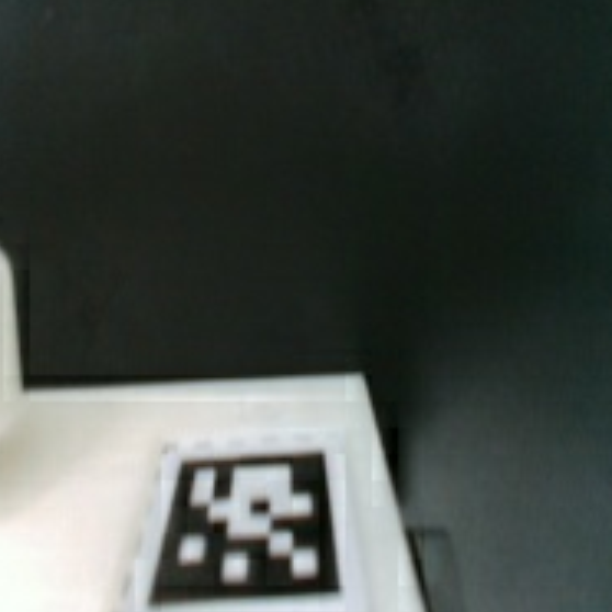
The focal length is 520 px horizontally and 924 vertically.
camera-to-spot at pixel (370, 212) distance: 8.8 cm.
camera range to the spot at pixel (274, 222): 8.7 cm.
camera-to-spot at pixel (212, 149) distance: 8.5 cm.
